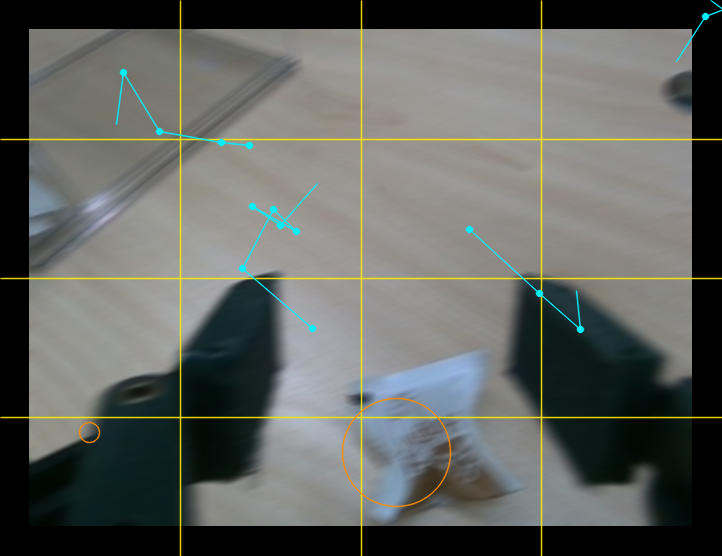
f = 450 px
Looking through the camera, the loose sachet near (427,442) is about 13 cm away.
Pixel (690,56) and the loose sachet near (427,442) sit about 28 cm from each other.
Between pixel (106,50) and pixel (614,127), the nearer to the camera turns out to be pixel (614,127).
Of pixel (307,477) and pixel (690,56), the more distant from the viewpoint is pixel (690,56).
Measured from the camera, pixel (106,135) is 26 cm away.
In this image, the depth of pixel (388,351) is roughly 17 cm.
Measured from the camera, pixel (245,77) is 28 cm away.
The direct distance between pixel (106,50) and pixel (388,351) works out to 30 cm.
